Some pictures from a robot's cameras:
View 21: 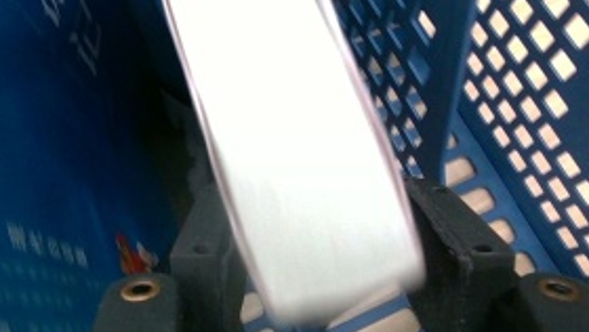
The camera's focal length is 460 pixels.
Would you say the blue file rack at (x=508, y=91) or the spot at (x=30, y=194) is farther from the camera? blue file rack at (x=508, y=91)
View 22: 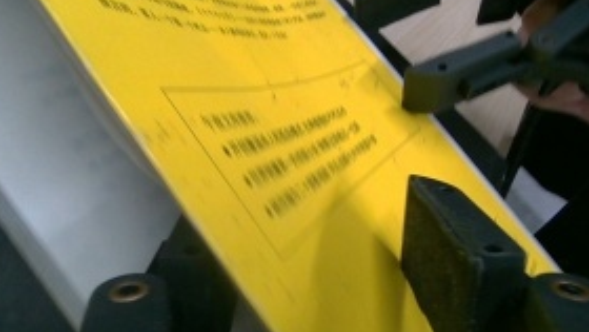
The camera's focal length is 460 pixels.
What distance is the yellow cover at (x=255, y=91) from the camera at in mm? 121
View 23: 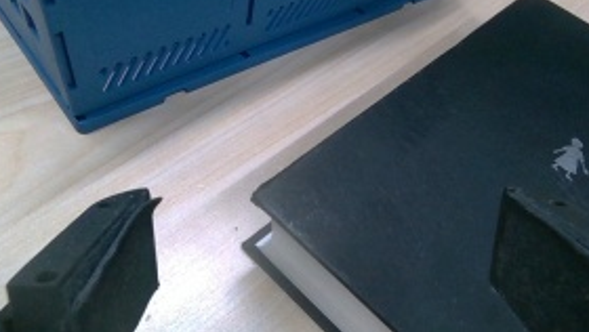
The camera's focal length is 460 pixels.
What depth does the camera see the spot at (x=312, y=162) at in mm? 150
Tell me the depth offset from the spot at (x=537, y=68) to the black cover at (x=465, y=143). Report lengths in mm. -39
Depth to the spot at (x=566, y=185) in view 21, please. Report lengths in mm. 249
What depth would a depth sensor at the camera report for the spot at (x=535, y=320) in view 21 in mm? 61
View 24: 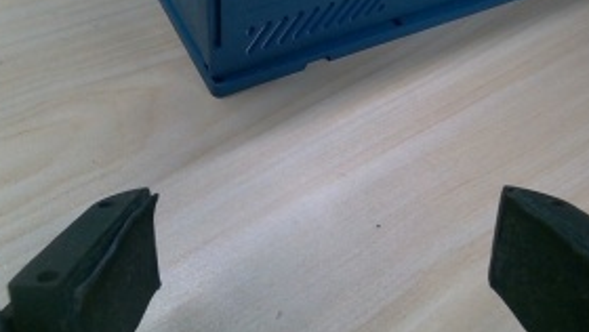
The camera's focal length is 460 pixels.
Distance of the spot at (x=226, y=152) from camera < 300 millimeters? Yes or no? yes
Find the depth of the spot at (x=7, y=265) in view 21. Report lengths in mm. 88
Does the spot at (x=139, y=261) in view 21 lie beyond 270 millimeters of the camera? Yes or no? no
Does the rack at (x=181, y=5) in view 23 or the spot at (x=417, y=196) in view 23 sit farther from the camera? rack at (x=181, y=5) in view 23
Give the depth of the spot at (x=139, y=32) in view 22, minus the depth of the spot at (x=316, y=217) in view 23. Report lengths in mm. -34
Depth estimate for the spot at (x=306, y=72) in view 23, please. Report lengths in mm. 234
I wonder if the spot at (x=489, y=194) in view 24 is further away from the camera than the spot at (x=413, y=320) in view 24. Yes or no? yes
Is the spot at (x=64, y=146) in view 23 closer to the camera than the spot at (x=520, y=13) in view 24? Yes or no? yes
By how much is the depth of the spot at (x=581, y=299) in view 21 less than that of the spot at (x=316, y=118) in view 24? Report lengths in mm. 108
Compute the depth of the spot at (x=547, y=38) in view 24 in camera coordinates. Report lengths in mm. 215
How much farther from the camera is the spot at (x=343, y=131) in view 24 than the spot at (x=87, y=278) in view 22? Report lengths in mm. 77
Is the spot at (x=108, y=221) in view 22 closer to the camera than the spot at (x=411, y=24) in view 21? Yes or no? yes
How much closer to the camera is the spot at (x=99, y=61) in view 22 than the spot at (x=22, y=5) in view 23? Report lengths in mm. 80
